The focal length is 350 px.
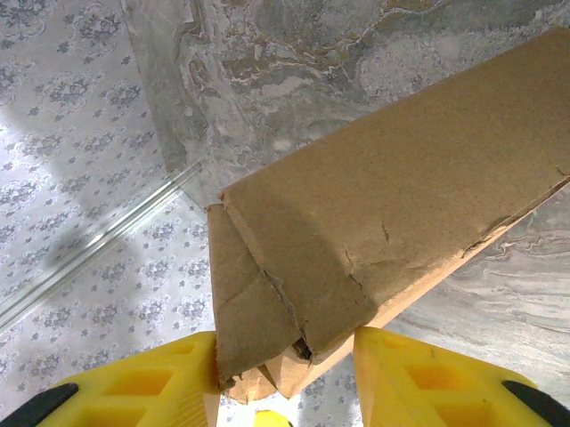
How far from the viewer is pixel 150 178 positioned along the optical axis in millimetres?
730

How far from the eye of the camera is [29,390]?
0.626 meters

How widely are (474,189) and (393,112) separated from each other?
0.038m

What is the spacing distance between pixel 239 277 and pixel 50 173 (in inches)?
20.87

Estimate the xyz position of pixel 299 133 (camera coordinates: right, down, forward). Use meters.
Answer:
(0.012, -0.074, 0.321)

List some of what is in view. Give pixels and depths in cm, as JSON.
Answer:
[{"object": "paper box", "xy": [383, 213], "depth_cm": 10.0}]

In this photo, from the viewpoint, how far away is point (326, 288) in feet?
0.295

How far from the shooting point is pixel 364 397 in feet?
0.272

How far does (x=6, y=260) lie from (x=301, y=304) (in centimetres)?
66.7

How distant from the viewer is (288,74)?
0.278 meters

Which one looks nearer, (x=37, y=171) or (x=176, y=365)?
(x=176, y=365)

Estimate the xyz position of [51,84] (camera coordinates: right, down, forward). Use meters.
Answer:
(-0.274, -0.151, 0.401)

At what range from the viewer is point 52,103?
16.53 inches

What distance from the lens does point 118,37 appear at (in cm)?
42.5

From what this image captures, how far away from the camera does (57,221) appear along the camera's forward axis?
59.2 centimetres

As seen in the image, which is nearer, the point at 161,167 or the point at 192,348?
the point at 192,348

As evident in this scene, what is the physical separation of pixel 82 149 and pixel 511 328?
1.898 feet
